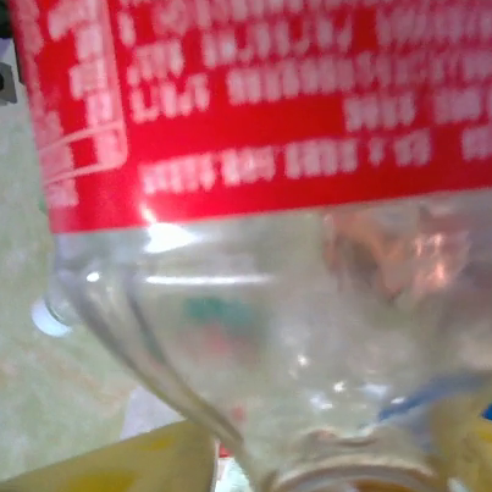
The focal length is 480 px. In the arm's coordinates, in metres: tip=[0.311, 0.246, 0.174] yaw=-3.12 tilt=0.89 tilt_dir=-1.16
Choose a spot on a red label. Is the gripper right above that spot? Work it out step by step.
Red label: pixel (143, 56)
Where the gripper would land: (324, 439)
Error right in the picture ≈ 0.004 m
Error up in the picture ≈ 0.046 m
Picture right, in the arm's axes = (cos(yaw), sin(yaw)) = (cos(-3.12), sin(-3.12)) = (-1.000, -0.022)
Picture up, in the arm's axes = (-sin(yaw), cos(yaw)) = (0.022, -1.000)
Move = error right × picture right + error up × picture up = 0.004 × (-1.000, -0.022) + 0.046 × (0.022, -1.000) = (-0.003, -0.046) m
New position = tip + move = (0.311, 0.246) + (-0.003, -0.046) = (0.308, 0.200) m
Distance to move = √((-0.003)² + (-0.046)²) = 0.046 m
Lined up (within 0.02 m)? 0.046 ≥ 0.02, so no
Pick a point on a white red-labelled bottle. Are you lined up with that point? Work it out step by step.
White red-labelled bottle: pixel (325, 172)
Where the gripper would land: (324, 439)
Error right in the picture ≈ 0.021 m
Error up in the picture ≈ 0.033 m
Picture right, in the arm's axes = (cos(yaw), sin(yaw)) = (cos(-3.12), sin(-3.12)) = (-1.000, -0.022)
Picture up, in the arm's axes = (-sin(yaw), cos(yaw)) = (0.022, -1.000)
Move = error right × picture right + error up × picture up = 0.021 × (-1.000, -0.022) + 0.033 × (0.022, -1.000) = (-0.020, -0.033) m
New position = tip + move = (0.311, 0.246) + (-0.020, -0.033) = (0.291, 0.213) m
Distance to move = √((-0.020)² + (-0.033)²) = 0.039 m
Lined up (within 0.02 m)? 0.039 ≥ 0.02, so no
